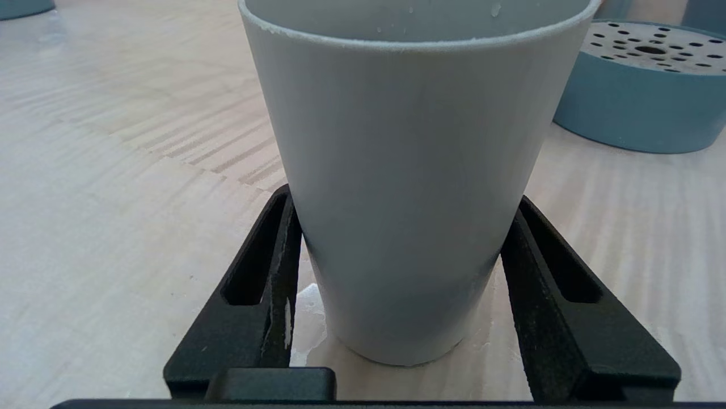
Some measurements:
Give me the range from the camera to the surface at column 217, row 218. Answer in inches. Looks like 7.9 in.
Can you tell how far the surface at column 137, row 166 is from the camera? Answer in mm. 241 mm from the camera.
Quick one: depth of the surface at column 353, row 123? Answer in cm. The camera is 6.2 cm from the surface at column 353, row 123.
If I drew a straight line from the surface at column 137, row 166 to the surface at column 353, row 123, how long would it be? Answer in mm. My estimate is 232 mm.
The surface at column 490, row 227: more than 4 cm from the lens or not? Yes
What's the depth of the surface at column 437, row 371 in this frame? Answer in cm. 13.3 cm from the camera.
